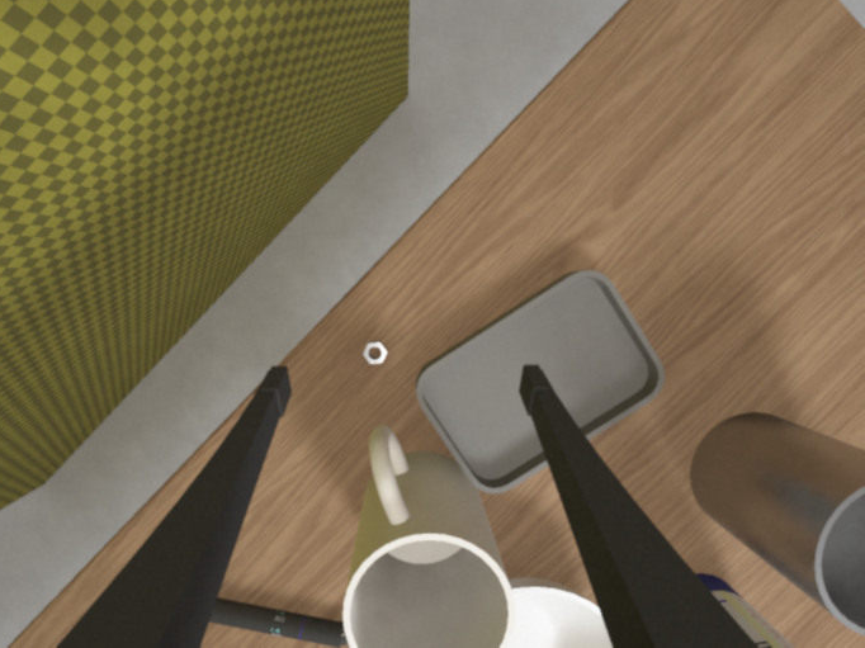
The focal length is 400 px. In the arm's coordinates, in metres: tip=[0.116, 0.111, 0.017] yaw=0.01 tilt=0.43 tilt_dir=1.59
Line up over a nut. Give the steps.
Nut: at (374, 359)
Where the gripper would land: (405, 345)
Gap right in the picture: about -0.019 m
Gap up in the picture: about -0.008 m
Picture right, in the arm's axes = (cos(yaw), sin(yaw)) = (cos(0.01), sin(0.01)) = (1.000, 0.010)
Picture up, in the arm's axes = (-sin(yaw), cos(yaw)) = (-0.010, 1.000)
Move = gap right * picture right + gap up * picture up = -0.019 * (1.000, 0.010) + (-0.008) * (-0.010, 1.000) = (-0.019, -0.008) m
Goal = tip + move = (0.116, 0.111) + (-0.019, -0.008) = (0.097, 0.103) m
Distance to move = sqrt((-0.019)^2 + (-0.008)^2) = 0.021 m
Lined up before moving (within 0.02 m)? 0.021 >= 0.02, so no
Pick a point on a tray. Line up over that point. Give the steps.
Tray: at (573, 359)
Where the gripper would land: (405, 345)
Gap right in the picture: about 0.106 m
Gap up in the picture: about -0.009 m
Picture right, in the arm's axes = (cos(yaw), sin(yaw)) = (cos(0.01), sin(0.01)) = (1.000, 0.010)
Picture up, in the arm's axes = (-sin(yaw), cos(yaw)) = (-0.010, 1.000)
Move = gap right * picture right + gap up * picture up = 0.106 * (1.000, 0.010) + (-0.009) * (-0.010, 1.000) = (0.106, -0.008) m
Goal = tip + move = (0.116, 0.111) + (0.106, -0.008) = (0.222, 0.103) m
Distance to move = sqrt(0.106^2 + (-0.008)^2) = 0.106 m
Lined up before moving (within 0.02 m)? 0.106 >= 0.02, so no
